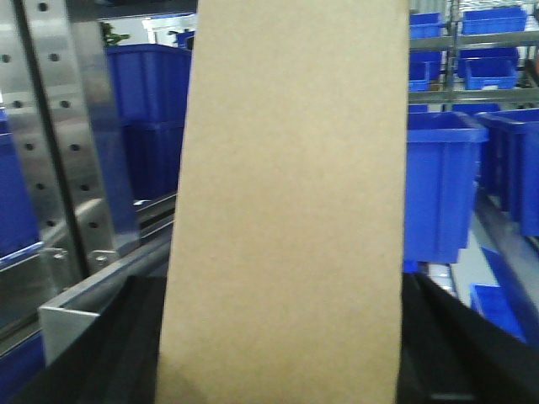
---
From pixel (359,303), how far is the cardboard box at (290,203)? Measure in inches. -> 1.0 inches
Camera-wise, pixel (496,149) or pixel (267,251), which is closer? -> pixel (267,251)
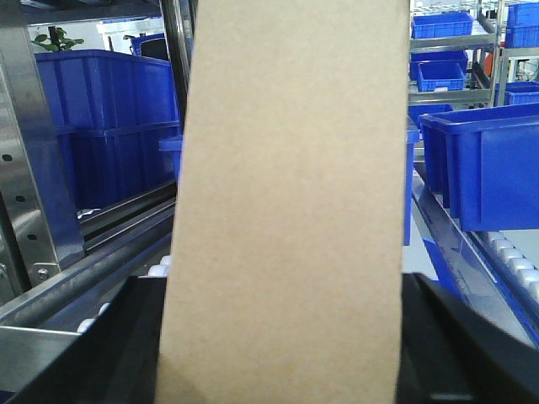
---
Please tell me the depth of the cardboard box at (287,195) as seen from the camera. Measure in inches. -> 3.2 inches
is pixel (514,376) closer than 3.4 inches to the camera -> yes
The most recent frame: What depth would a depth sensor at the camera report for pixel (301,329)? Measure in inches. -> 3.2 inches
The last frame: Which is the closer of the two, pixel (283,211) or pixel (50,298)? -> pixel (283,211)
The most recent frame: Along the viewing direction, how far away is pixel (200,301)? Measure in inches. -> 3.2 inches
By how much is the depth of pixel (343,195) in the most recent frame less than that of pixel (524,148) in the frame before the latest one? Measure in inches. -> 19.8 inches
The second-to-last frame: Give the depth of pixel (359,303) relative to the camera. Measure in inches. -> 3.3 inches
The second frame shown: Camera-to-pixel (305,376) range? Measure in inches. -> 3.2 inches
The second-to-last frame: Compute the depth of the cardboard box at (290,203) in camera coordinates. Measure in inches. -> 3.2 inches
